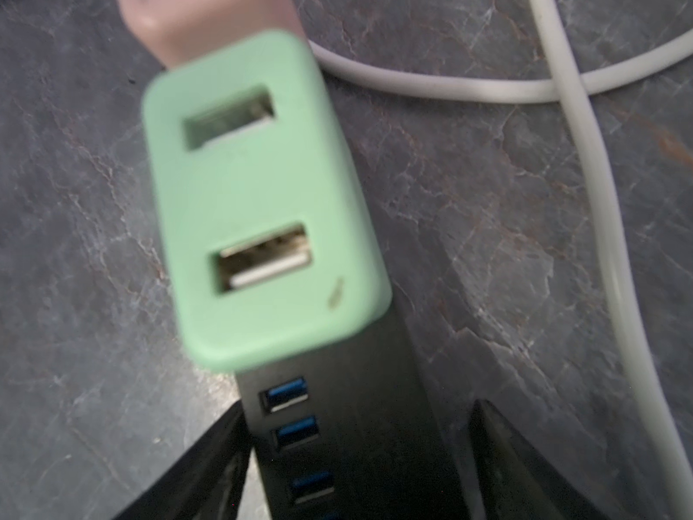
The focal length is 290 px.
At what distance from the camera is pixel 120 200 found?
0.13 metres

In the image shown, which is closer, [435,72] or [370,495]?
[370,495]

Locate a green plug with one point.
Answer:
[263,203]

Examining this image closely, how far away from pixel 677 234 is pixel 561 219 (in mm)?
36

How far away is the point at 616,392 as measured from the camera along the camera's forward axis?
92mm

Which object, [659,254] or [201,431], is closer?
[659,254]

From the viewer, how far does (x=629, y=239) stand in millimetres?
95

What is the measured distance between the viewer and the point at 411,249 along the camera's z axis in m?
0.11

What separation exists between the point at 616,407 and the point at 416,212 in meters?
0.09

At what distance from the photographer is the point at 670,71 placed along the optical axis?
0.323ft

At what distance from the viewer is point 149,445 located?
11.9cm

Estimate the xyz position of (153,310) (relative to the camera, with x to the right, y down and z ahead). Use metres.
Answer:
(-0.079, 0.019, 0.125)

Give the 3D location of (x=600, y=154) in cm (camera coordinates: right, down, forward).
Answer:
(8.9, -3.5, 9.7)

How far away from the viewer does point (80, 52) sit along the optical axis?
0.15 metres

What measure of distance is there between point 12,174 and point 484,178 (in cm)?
21.5

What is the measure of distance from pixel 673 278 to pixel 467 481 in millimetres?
93

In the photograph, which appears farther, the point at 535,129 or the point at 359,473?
the point at 535,129

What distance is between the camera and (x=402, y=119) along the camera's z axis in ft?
0.38
